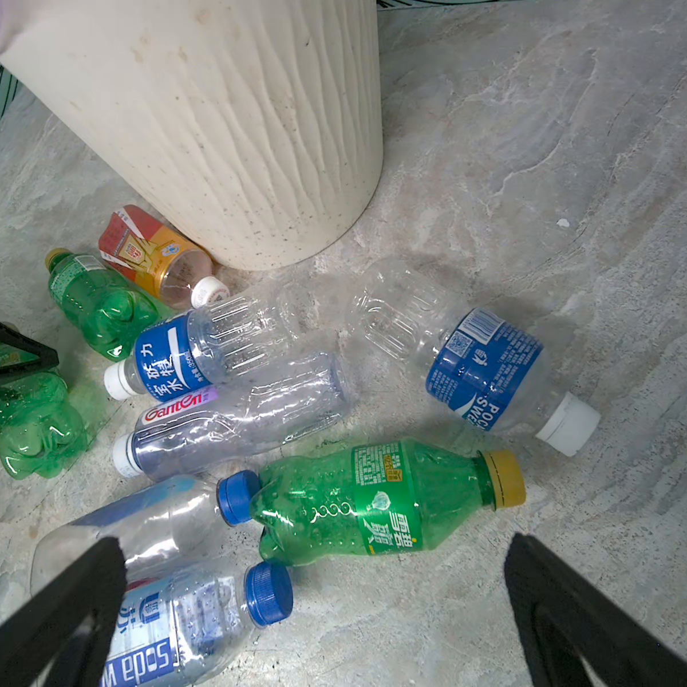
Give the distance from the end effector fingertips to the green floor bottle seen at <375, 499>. 0.131 m.
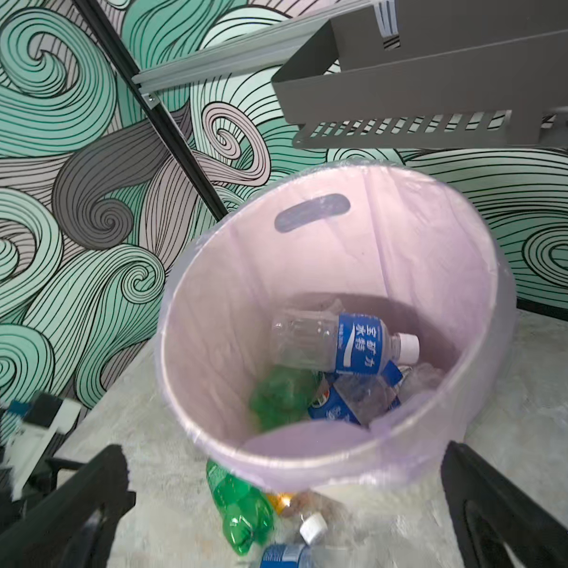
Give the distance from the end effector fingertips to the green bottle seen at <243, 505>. 0.377 m.
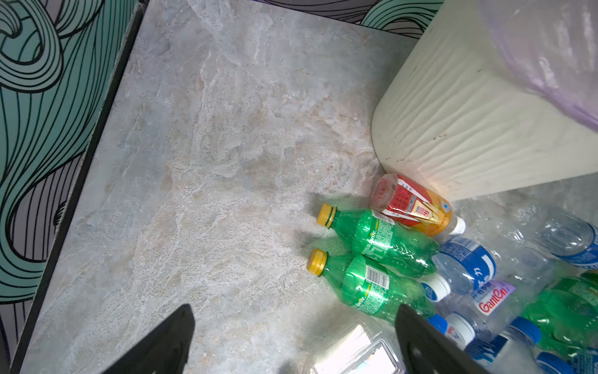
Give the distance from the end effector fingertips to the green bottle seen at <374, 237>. 0.202 m.
